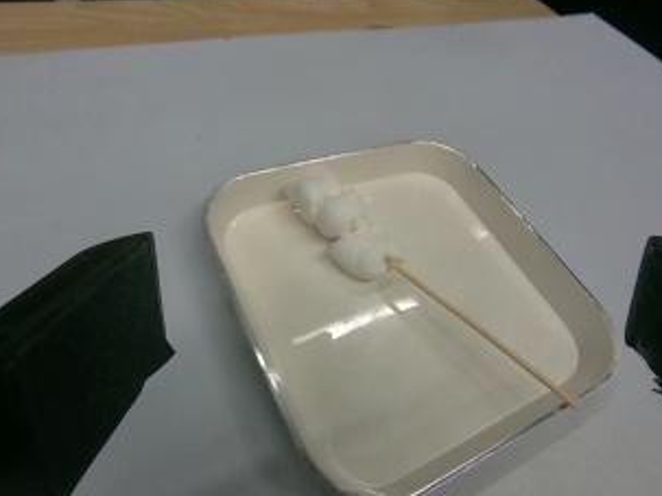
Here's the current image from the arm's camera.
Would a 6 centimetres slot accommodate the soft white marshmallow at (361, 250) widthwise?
Yes
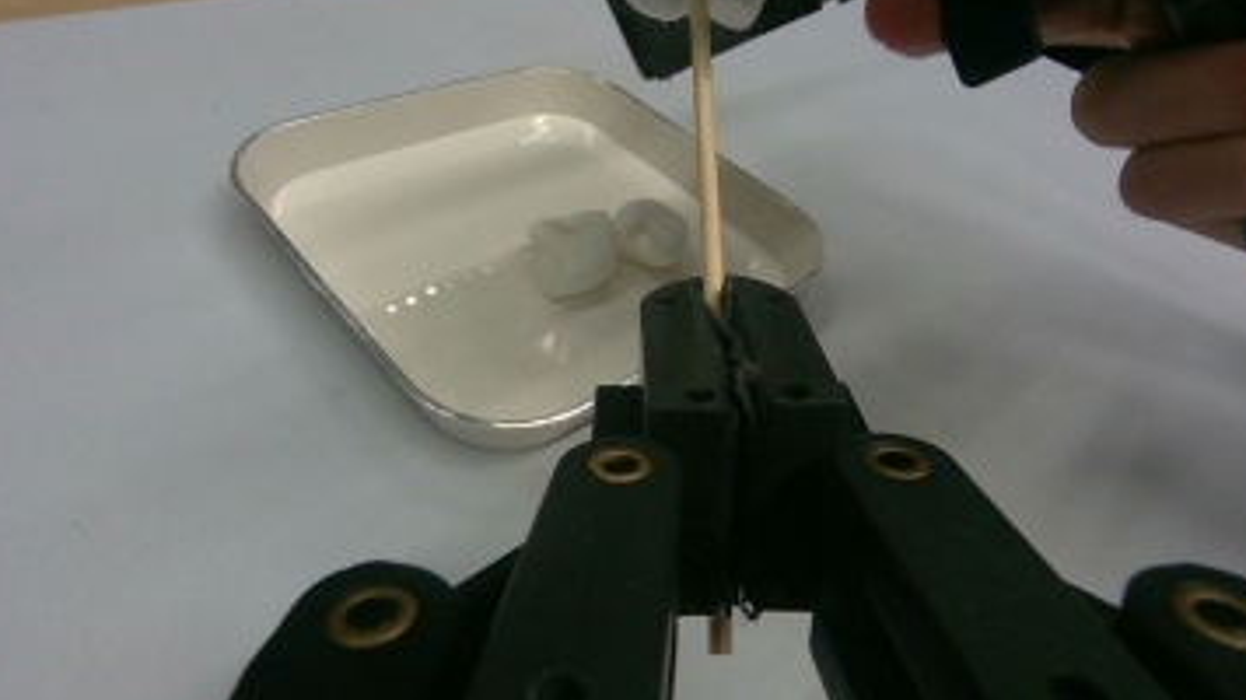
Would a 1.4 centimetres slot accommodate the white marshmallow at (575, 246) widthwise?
No
